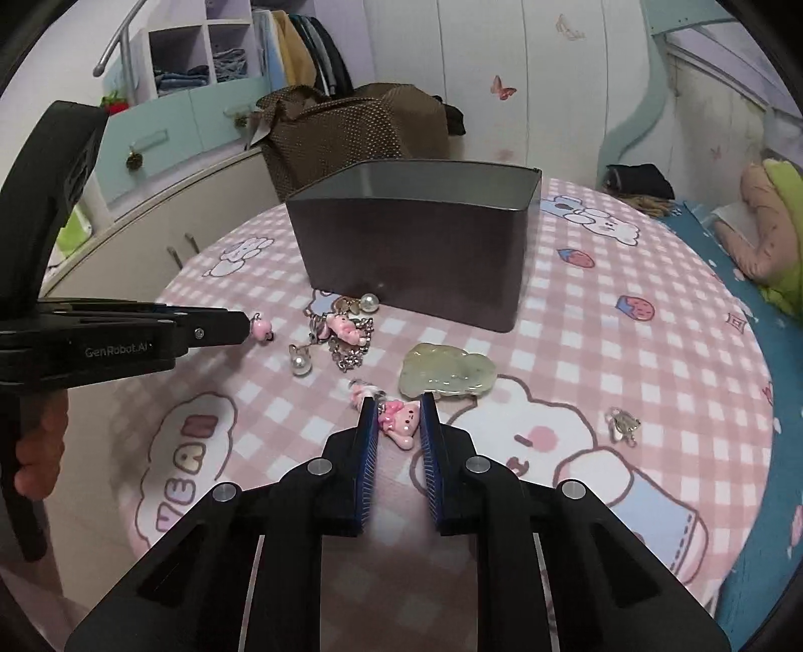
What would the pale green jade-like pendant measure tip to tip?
1.7 in
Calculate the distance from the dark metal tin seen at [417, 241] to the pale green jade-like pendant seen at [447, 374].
2.6 in
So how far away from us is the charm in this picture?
6.8 in
